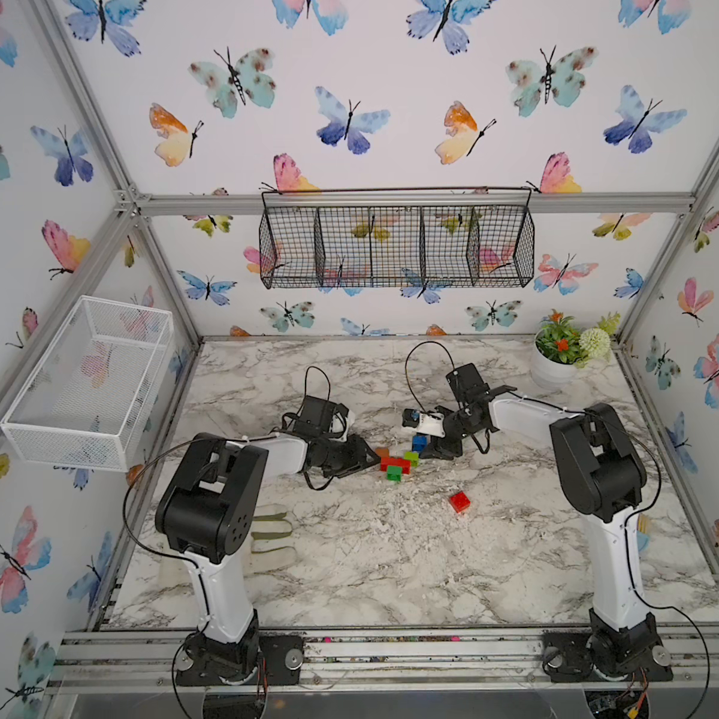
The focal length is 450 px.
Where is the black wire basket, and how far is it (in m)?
(328, 238), 1.002 m
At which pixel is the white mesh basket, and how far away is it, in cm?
(96, 383), 88.0 cm
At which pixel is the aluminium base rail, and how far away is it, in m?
(86, 662), 0.761 m
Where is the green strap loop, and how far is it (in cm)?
(266, 534), 89.0 cm
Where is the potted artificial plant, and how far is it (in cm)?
(562, 349), 100.8 cm
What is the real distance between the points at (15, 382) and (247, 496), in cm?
38.9
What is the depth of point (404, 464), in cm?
96.5
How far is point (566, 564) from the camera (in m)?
0.859
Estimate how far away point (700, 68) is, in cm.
78.7
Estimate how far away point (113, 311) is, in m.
0.775
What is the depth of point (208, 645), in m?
0.644
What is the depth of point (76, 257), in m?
0.827
